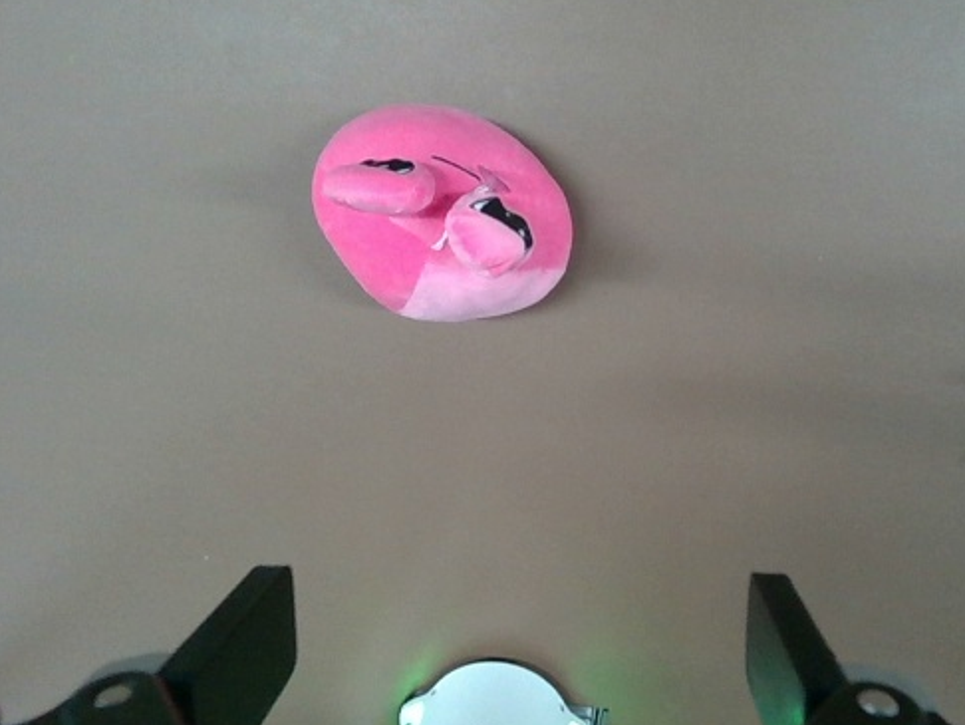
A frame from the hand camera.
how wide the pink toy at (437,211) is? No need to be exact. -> 7 inches
